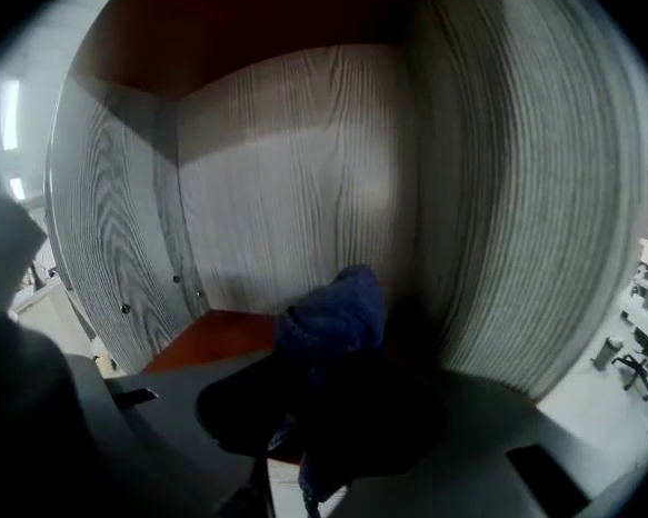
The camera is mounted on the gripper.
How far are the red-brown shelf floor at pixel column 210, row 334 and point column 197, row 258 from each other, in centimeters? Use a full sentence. The segment joining the red-brown shelf floor at pixel column 210, row 334 and point column 197, row 258 has a length of 9.0cm.
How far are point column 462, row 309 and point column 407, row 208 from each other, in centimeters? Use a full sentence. The segment joining point column 462, row 309 and point column 407, row 208 has a length of 9.1cm.
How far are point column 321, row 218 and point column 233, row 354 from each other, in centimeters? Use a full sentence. The segment joining point column 321, row 218 and point column 233, row 354 has a length of 15.7cm.
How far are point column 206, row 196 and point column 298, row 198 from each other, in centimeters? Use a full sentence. The segment joining point column 206, row 196 and point column 298, row 198 has a length of 10.1cm.
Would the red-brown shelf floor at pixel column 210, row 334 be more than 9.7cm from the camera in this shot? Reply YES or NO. YES
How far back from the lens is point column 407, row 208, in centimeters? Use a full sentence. Along the camera's viewing axis, point column 407, row 208 is 12.9cm out.
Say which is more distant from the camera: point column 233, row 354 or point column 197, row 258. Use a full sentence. Comparing point column 233, row 354 with point column 197, row 258, the object at greater depth is point column 197, row 258.
